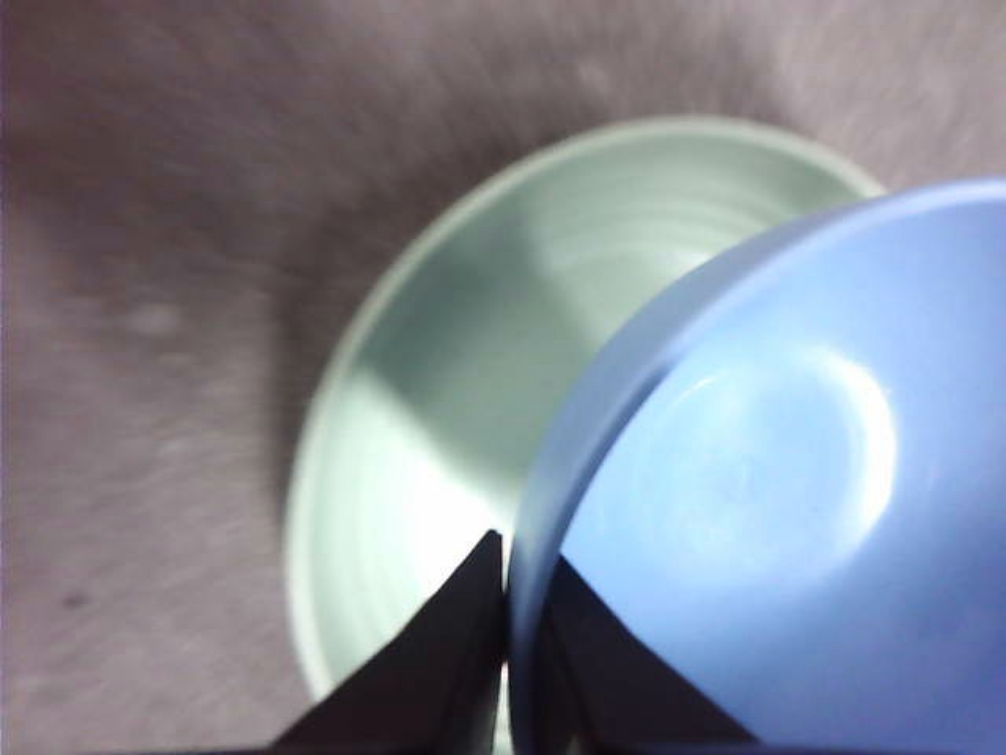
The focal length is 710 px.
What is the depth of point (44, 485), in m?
0.166
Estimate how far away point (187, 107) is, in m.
0.165
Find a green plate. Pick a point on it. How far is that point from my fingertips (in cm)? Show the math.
Where the fingertips would meet: pixel (520, 550), depth ≈ 12.3 cm
Green plate: pixel (448, 376), depth ≈ 18.4 cm
Ahead = object depth − fingertip depth = 18.4 − 12.3 = 6.1 cm
Right of the fingertips ≈ -1.8 cm
Down from the fingertips ≈ -3.0 cm
Distance = √(ahead² + right² + down²) = √(6.1² + (-1.8)² + (-3.0)²) = 7.0 cm
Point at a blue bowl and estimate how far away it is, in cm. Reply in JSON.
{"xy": [771, 472], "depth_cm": 16.8}
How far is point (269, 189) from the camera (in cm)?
17.2
